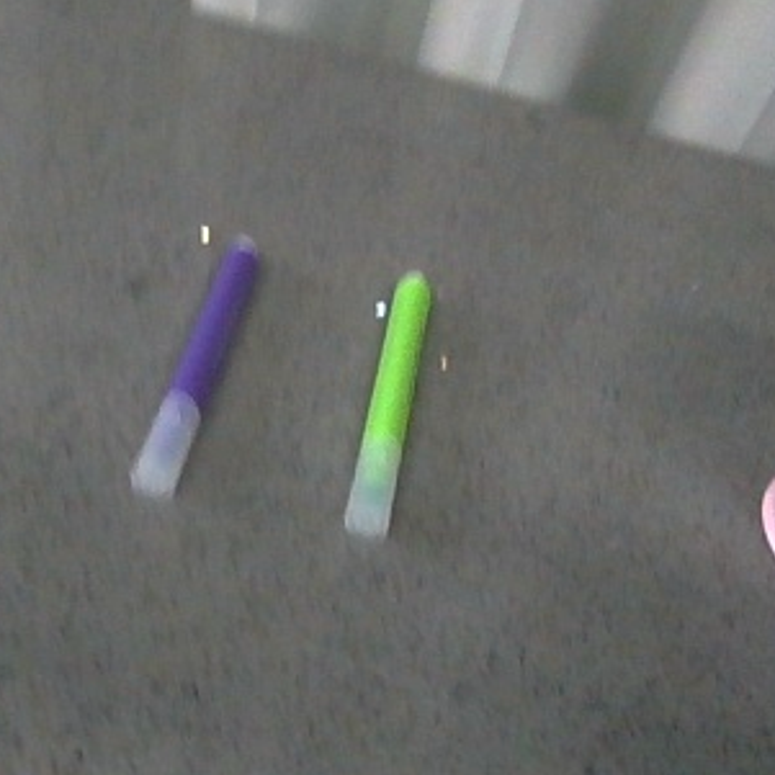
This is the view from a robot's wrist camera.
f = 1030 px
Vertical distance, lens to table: 29 centimeters
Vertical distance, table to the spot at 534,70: 2 centimeters
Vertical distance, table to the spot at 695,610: 0 centimeters
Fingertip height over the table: 21 centimeters
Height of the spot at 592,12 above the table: 5 centimeters
